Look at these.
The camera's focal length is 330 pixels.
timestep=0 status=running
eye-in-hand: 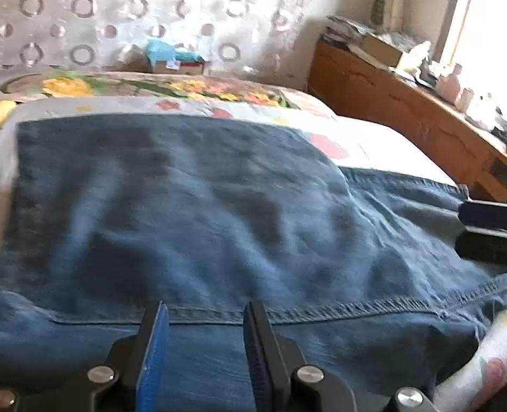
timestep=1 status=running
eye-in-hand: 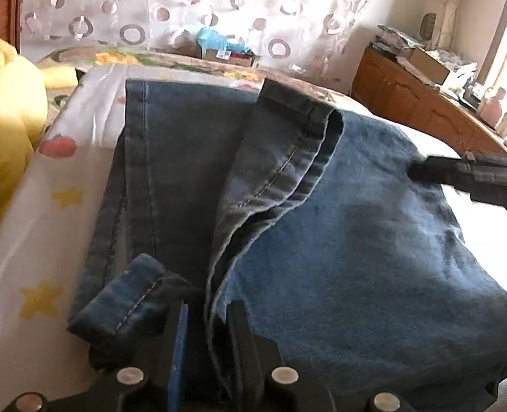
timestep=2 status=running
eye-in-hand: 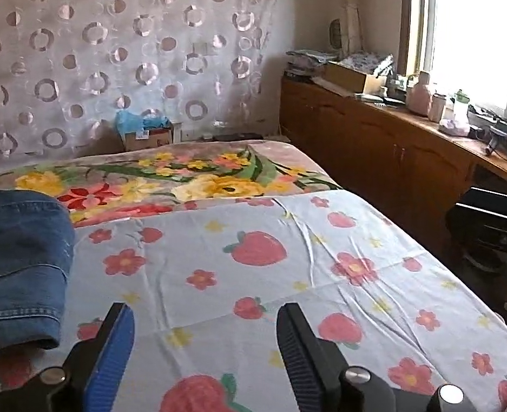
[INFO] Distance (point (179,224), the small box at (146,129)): 155.1 centimeters
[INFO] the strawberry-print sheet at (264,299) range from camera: 36.2 centimeters
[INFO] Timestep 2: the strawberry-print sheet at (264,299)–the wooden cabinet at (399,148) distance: 139.5 centimeters
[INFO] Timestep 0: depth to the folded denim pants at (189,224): 21.3 centimeters
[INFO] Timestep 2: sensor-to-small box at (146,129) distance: 184.7 centimeters
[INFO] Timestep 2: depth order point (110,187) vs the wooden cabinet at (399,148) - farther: the wooden cabinet at (399,148)
